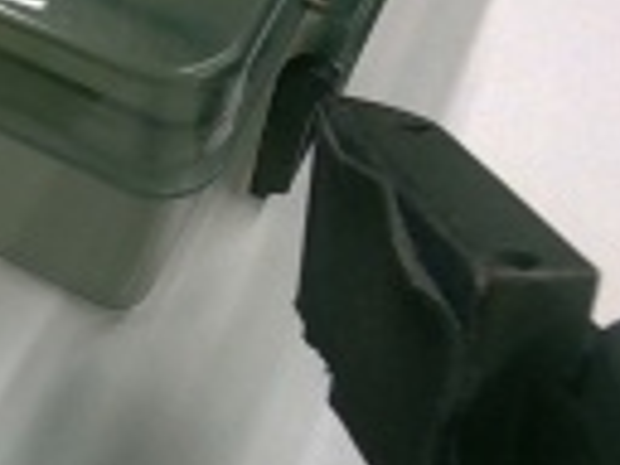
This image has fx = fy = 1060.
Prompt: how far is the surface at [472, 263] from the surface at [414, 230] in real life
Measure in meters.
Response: 0.008 m

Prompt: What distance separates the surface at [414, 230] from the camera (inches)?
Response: 3.1 in

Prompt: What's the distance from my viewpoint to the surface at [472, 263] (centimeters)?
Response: 7.1 cm

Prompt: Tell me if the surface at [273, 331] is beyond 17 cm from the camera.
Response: no

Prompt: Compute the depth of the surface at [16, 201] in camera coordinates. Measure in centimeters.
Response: 11.7 cm

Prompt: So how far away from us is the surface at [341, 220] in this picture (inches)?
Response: 3.5 in

